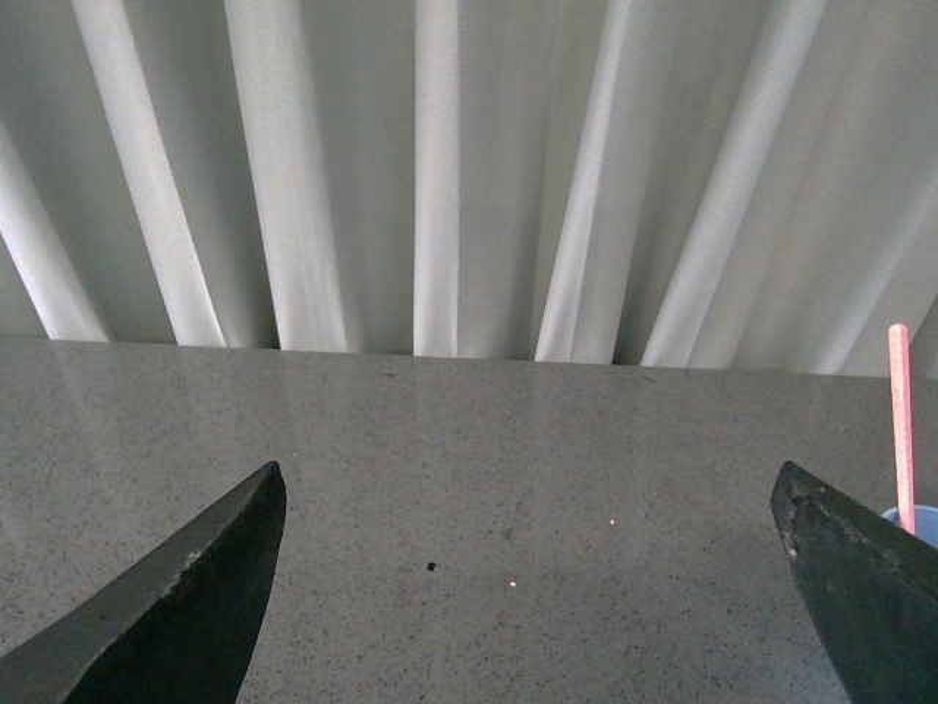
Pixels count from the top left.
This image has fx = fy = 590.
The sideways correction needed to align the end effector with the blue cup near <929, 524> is 26 centimeters right.
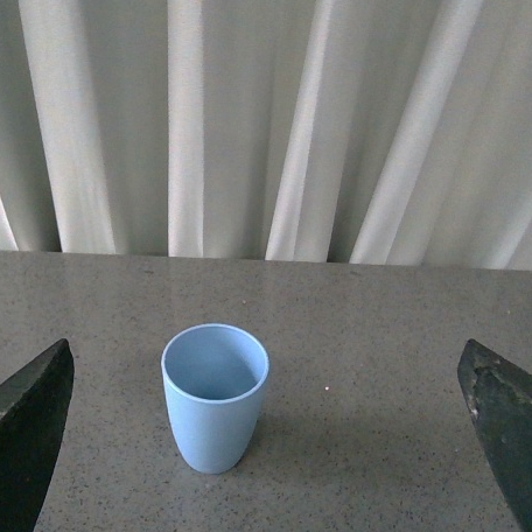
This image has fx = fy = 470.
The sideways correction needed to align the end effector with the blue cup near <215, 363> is 1 centimeter left.
